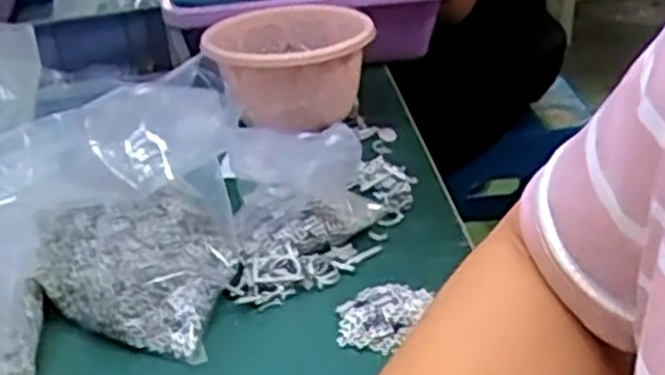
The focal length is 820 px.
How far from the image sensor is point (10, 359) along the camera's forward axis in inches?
17.62

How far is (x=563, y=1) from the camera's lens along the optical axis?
2359mm

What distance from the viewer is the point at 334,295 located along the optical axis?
51.4cm

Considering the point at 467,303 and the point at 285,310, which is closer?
the point at 467,303

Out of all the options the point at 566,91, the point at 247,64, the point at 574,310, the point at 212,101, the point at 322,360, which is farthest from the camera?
the point at 566,91

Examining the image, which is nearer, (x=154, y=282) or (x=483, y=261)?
(x=483, y=261)

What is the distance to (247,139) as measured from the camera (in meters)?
0.577

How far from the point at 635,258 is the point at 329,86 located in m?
0.437

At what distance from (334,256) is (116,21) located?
1.397ft

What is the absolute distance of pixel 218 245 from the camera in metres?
0.543

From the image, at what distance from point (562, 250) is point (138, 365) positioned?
27.0cm

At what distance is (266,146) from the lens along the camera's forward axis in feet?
1.896

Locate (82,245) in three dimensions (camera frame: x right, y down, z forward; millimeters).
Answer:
(-161, 38, 531)

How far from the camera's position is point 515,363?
0.968 feet

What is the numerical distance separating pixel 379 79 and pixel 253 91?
237 mm

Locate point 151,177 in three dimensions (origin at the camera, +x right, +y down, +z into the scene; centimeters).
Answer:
(-10.5, -0.6, 47.4)

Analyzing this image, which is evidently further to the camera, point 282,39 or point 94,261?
point 282,39

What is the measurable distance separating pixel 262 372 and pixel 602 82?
7.577 ft

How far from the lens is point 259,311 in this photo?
1.673ft

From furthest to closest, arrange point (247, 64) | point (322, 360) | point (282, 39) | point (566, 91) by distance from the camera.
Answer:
point (566, 91)
point (282, 39)
point (247, 64)
point (322, 360)

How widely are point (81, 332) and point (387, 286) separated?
188mm

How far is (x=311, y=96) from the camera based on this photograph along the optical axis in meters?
0.688

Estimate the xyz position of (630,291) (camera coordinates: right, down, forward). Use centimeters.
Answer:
(10.1, 3.5, 28.1)
